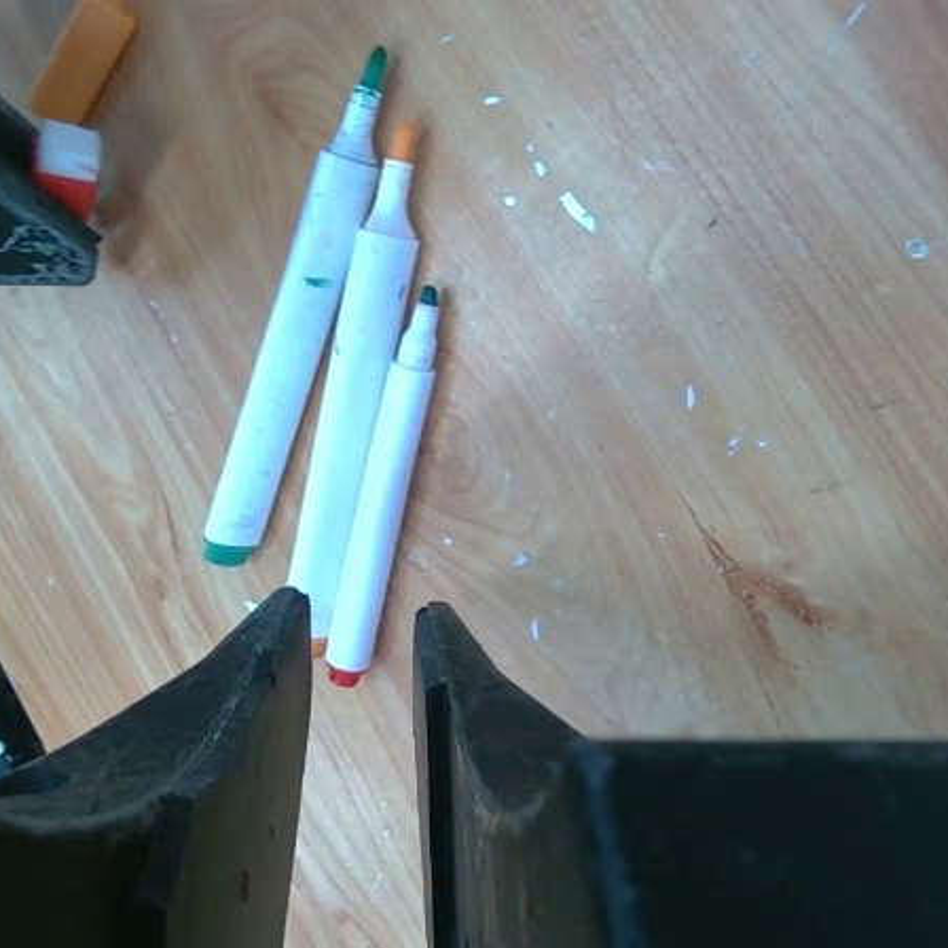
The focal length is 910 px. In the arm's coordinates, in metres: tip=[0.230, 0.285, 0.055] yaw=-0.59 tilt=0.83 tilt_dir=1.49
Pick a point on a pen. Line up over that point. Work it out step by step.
Pen: at (375, 527)
Spot straight below the gripper: (463, 558)
Offset right in the picture: about -0.017 m
Offset up in the picture: about 0.007 m
Picture right, in the arm's axes = (cos(yaw), sin(yaw)) = (cos(-0.59), sin(-0.59)) = (0.831, -0.556)
Picture up, in the arm's axes = (-sin(yaw), cos(yaw)) = (0.556, 0.831)
Move = offset right * picture right + offset up * picture up = -0.017 * (0.831, -0.556) + 0.007 * (0.556, 0.831) = (-0.010, 0.015) m
Target = tip + move = (0.230, 0.285) + (-0.010, 0.015) = (0.220, 0.300) m
Distance to move = sqrt((-0.010)^2 + 0.015^2) = 0.018 m
Lined up already (within 0.02 m)? 0.018 < 0.02, so yes
